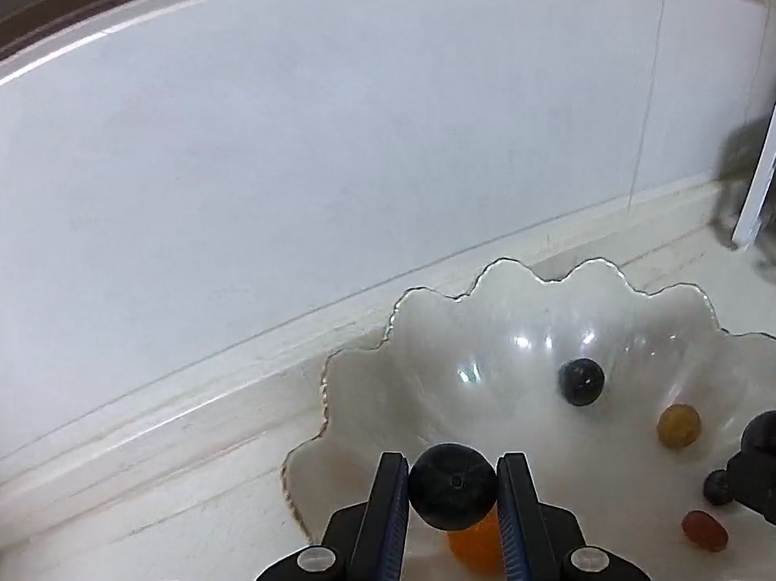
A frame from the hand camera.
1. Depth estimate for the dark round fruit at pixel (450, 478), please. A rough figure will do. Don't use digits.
One hundred seventeen millimetres
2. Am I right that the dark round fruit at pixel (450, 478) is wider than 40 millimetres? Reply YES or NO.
NO
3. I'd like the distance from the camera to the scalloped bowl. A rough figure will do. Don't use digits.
Two hundred ninety-one millimetres
